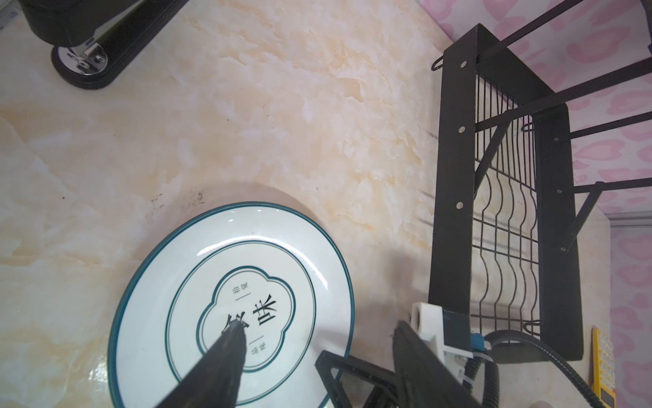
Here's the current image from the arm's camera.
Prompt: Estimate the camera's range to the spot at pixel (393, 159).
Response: 31.7 centimeters

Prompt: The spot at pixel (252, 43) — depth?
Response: 24.9 centimeters

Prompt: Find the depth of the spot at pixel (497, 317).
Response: 35.9 centimeters

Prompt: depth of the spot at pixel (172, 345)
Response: 18.3 centimeters

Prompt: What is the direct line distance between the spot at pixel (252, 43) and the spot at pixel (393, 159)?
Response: 21.7 centimeters

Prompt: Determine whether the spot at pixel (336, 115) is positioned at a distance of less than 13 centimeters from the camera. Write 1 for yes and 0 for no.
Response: 0

